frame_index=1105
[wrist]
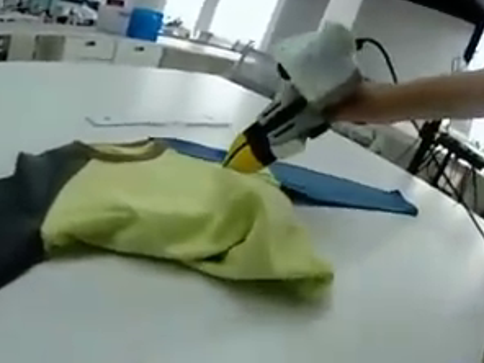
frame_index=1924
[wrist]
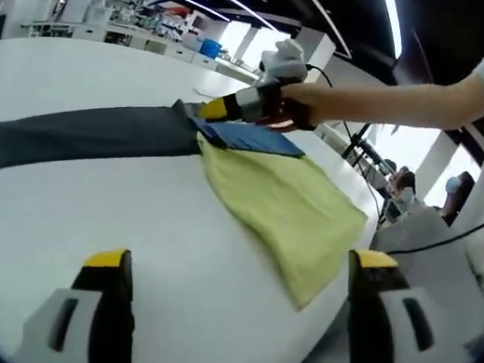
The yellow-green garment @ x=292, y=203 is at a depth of 29.4 centimeters.
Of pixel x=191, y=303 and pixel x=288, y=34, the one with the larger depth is pixel x=288, y=34.
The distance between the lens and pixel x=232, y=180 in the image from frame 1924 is 26.0 centimeters.
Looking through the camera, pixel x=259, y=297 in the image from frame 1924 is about 15.0 centimeters away.
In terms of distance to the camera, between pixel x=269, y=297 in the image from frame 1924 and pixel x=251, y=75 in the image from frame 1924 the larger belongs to pixel x=251, y=75 in the image from frame 1924.
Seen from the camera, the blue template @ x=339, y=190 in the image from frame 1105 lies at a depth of 53.8 centimeters.
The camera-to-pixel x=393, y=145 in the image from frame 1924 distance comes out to 346.7 centimeters.
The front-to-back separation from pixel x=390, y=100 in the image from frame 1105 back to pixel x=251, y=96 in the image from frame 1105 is 79.3 centimeters.
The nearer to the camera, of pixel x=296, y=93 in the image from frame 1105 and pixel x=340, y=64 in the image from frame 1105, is pixel x=340, y=64 in the image from frame 1105.
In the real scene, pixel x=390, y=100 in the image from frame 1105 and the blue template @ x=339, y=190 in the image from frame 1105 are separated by 23.1 centimeters, point to point.
